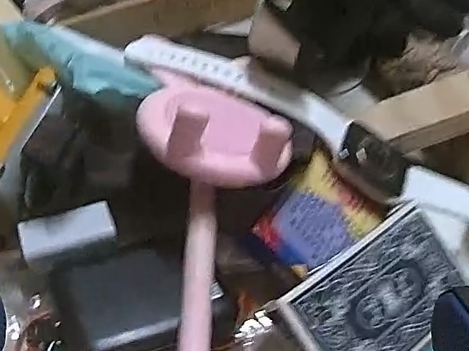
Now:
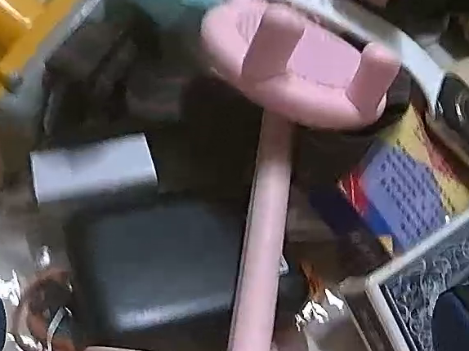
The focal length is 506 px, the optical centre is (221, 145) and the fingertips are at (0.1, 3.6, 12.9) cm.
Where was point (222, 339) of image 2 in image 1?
out of view
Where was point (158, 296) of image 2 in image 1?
[124, 322]
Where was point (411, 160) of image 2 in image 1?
[319, 201]
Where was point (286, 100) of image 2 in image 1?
[203, 170]
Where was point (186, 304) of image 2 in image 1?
[146, 326]
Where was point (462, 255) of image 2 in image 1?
[360, 274]
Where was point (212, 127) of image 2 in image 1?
[155, 190]
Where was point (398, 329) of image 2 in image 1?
[306, 335]
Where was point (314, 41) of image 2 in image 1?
[223, 119]
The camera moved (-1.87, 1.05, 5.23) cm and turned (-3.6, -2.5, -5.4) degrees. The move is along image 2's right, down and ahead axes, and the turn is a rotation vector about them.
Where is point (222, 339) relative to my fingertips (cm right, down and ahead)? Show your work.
Match in image 1: out of view, so can't triangulate
Depth by eye ≈ 15.8 cm
Right of the camera ≈ 0.0 cm
Down from the camera ≈ 6.4 cm
Offset = (right, down, depth) - fingertips = (0.0, 6.4, 15.8) - (0.1, 3.6, 12.9) = (-0.1, 2.8, 2.9) cm
Between the fingers? no
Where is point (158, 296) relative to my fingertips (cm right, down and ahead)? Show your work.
Match in image 1: (124, 322)
Lens distortion: too large to triangulate
Depth by eye ≈ 15.3 cm
Right of the camera ≈ -2.0 cm
Down from the camera ≈ 4.7 cm
Offset = (right, down, depth) - fingertips = (-2.0, 4.7, 15.3) - (0.1, 3.6, 12.9) = (-2.1, 1.1, 2.4) cm
Between the fingers? no
